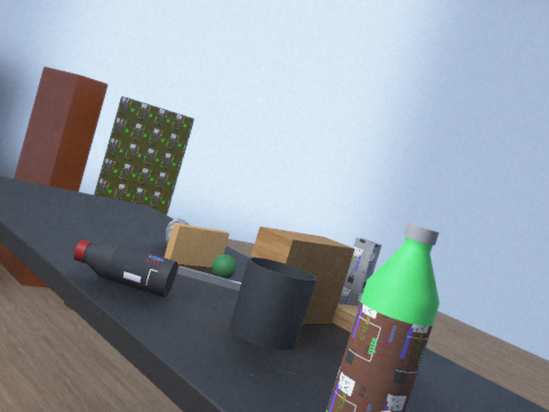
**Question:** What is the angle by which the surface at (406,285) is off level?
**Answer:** 62°

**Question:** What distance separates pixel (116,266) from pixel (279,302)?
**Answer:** 9.4 inches

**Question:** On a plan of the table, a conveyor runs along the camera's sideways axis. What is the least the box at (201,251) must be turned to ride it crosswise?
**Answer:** 42°

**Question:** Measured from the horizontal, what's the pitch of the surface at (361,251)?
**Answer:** 90°

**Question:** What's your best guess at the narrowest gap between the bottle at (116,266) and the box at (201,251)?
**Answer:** 8.0 inches

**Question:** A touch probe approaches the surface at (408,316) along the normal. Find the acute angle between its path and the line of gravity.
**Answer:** 90°

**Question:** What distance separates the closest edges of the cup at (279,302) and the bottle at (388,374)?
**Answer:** 7.2 inches

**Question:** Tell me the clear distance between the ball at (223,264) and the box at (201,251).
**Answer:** 1.8 inches

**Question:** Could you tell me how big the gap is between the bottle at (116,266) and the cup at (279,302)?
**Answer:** 4.0 inches

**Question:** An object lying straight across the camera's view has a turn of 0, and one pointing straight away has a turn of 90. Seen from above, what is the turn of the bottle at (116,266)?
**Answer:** 6°

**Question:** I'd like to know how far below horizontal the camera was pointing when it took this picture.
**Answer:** 4°

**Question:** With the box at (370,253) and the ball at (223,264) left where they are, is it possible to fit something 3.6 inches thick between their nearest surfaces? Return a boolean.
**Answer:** true

